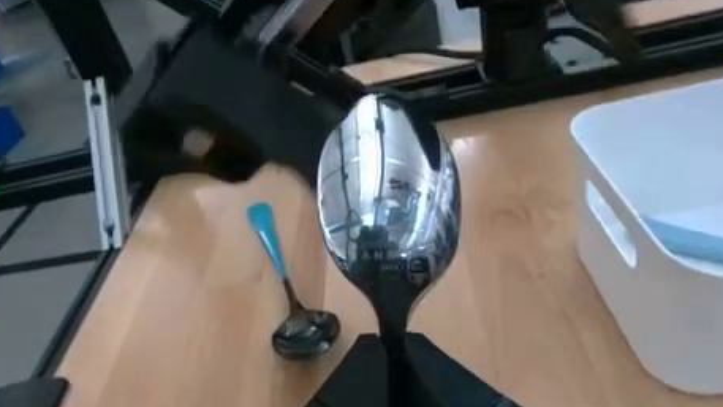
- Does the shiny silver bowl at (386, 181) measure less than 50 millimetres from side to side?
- Yes.
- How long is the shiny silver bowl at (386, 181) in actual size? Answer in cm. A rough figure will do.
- ~5 centimetres.
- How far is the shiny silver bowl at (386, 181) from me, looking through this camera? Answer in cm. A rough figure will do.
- ~10 centimetres.
